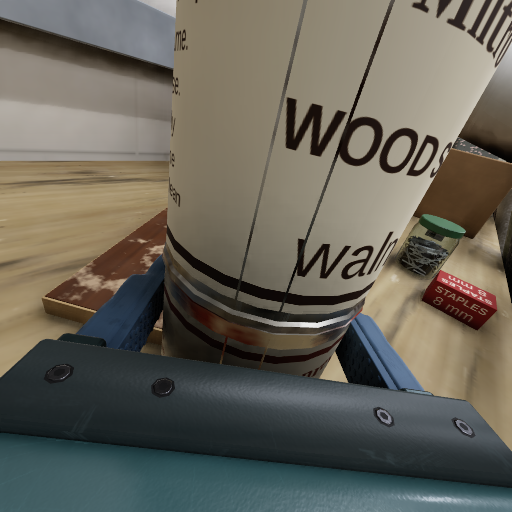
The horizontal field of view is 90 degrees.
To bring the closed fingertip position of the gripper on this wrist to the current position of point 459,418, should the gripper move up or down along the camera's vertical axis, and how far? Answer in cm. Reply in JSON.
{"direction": "down", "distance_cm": 2.4}

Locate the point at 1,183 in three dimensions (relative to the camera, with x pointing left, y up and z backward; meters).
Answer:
(0.406, 0.116, -0.403)

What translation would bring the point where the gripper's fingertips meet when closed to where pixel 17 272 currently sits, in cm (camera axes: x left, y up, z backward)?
(24.1, 0.0, -10.6)

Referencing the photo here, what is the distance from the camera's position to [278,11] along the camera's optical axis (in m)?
0.043

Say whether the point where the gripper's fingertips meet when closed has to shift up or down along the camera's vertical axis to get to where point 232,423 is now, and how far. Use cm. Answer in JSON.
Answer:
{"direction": "down", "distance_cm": 1.6}

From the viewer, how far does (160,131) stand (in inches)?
30.10

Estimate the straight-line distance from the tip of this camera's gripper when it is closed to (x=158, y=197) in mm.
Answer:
412

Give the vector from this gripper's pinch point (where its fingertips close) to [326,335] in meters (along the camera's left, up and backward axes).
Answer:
(-0.026, -0.011, 0.065)

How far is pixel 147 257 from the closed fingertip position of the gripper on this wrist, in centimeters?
18.9

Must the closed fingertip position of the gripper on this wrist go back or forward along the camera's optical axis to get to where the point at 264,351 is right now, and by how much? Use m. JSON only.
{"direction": "back", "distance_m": 0.070}

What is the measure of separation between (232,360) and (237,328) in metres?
0.015

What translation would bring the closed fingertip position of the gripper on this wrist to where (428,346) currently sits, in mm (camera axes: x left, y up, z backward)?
(-208, -91, -151)

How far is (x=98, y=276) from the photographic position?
9.85 inches

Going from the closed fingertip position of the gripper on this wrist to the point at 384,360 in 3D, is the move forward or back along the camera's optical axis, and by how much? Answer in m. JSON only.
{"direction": "back", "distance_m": 0.055}

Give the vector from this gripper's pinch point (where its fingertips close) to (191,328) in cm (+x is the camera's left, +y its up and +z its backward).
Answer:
(2.0, -0.8, 6.4)

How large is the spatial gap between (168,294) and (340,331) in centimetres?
6.6

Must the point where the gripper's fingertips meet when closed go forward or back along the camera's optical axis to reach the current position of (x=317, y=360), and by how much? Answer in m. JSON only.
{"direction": "back", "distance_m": 0.057}

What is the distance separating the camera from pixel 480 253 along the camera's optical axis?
0.649 meters

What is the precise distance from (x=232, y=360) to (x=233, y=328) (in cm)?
1.5

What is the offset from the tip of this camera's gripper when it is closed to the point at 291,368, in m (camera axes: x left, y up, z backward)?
(-0.015, -0.023, 0.062)
